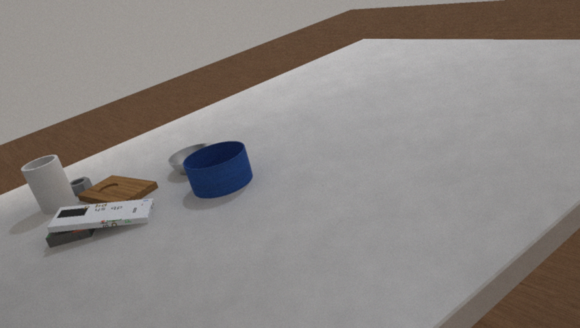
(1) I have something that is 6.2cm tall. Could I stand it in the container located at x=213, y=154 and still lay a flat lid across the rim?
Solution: nope
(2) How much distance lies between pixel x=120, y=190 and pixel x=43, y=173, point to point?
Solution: approximately 11.1cm
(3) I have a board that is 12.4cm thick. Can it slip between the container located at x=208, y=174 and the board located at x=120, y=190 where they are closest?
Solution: nope
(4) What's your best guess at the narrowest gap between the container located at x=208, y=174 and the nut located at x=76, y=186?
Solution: approximately 20.6cm
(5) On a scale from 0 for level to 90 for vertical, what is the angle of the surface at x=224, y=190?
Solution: approximately 88 deg
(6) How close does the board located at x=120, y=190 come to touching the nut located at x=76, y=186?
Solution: approximately 1.5cm
